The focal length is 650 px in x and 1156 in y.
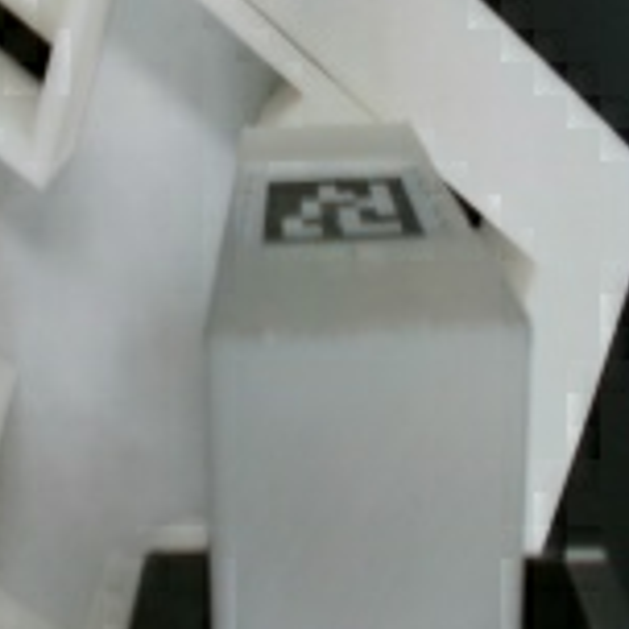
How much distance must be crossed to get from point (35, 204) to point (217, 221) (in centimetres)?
4.1

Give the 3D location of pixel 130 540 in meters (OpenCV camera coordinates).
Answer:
(-0.045, 0.031, 0.163)

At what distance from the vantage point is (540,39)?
15.7 cm

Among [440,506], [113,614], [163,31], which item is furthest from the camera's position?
[113,614]

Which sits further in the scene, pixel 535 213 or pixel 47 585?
pixel 47 585

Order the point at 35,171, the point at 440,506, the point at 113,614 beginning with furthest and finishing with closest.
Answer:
the point at 113,614 → the point at 35,171 → the point at 440,506

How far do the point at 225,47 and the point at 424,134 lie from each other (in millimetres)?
48

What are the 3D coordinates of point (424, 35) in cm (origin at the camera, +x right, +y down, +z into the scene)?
(2.1, -3.0, 12.4)

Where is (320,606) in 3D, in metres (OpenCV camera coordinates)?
(0.001, 0.016, 0.066)

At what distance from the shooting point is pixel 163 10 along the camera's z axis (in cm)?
14.3

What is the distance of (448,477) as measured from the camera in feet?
0.211

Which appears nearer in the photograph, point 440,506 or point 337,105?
point 440,506

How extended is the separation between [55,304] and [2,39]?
3.5 centimetres

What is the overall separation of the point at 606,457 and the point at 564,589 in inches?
4.26

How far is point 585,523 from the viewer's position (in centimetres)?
18.0

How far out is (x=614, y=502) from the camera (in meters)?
0.180

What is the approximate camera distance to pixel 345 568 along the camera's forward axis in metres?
0.065

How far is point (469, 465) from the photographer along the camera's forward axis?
0.211 feet

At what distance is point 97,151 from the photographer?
5.78 inches

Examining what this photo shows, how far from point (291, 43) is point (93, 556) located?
0.089 m

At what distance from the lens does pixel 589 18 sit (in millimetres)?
157

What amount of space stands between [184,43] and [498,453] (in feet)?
0.335

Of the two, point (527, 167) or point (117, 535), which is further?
point (117, 535)
